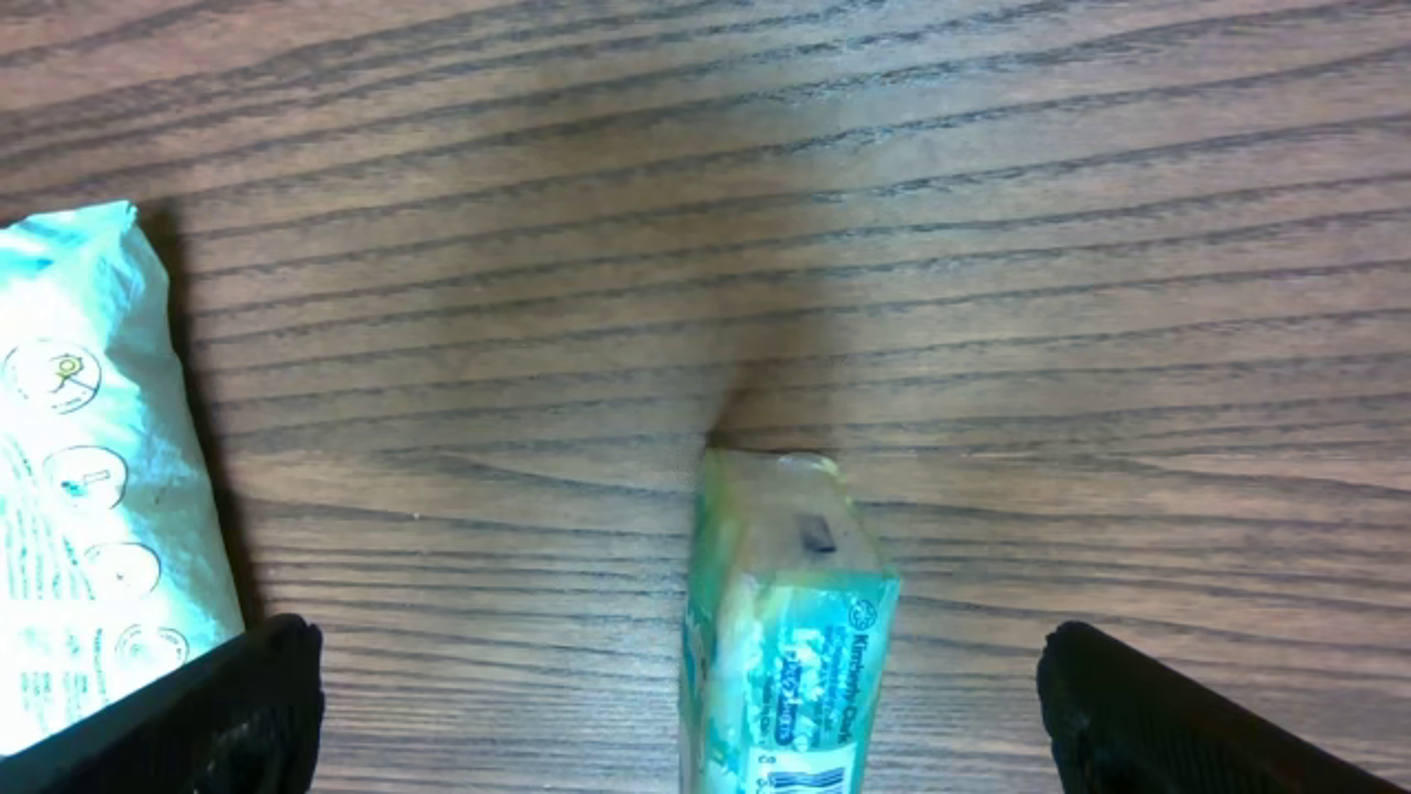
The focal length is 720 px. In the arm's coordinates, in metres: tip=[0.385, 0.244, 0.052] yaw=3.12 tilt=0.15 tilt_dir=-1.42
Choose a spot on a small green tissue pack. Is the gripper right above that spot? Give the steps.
Small green tissue pack: pixel (783, 640)
Spot straight below the gripper: (698, 644)
Error right in the image ≈ 0.011 m
Error up in the image ≈ 0.003 m
Image right, in the arm's axes = (cos(yaw), sin(yaw)) = (cos(3.12), sin(3.12)) = (-1.000, 0.022)
Image up, in the arm's axes = (-sin(yaw), cos(yaw)) = (-0.022, -1.000)
Move = error right * image right + error up * image up = 0.011 * (-1.000, 0.022) + 0.003 * (-0.022, -1.000) = (-0.011, -0.003) m
New position = tip + move = (0.385, 0.244) + (-0.011, -0.003) = (0.374, 0.241) m
Length of the move = sqrt((-0.011)^2 + (-0.003)^2) = 0.011 m
Lined up (within 0.02 m)? 0.011 < 0.02, so yes
